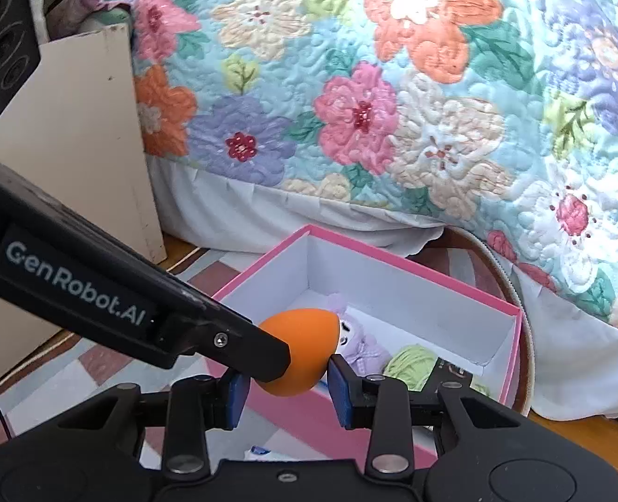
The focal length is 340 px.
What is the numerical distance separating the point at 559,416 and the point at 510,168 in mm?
309

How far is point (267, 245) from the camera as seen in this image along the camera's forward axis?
0.548 meters

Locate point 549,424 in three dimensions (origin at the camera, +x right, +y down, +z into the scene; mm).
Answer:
(314, 209, 323)

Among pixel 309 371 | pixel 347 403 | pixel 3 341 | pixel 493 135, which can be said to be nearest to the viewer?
pixel 347 403

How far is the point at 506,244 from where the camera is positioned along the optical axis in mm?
345

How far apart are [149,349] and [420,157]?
0.373 metres

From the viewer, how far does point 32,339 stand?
0.370 meters

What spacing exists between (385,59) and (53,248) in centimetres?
40.3

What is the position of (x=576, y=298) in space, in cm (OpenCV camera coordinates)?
(28.3, 4.0, 28.3)

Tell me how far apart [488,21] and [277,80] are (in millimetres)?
306

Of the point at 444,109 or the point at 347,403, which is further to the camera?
the point at 444,109

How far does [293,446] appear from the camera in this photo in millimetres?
314

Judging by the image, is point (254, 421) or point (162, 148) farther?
point (162, 148)

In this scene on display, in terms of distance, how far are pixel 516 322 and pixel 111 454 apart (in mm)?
381

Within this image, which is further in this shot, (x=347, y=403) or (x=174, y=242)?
(x=174, y=242)

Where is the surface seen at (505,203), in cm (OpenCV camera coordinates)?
(20.0, -5.3, 31.3)

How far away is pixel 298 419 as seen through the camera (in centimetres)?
29.2

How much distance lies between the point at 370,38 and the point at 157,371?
491 millimetres

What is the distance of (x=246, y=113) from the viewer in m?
0.472

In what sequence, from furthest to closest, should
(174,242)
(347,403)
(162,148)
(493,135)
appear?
(174,242), (162,148), (493,135), (347,403)

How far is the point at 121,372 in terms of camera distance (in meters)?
0.369

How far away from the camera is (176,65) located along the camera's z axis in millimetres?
433

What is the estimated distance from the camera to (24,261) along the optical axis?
0.045 metres
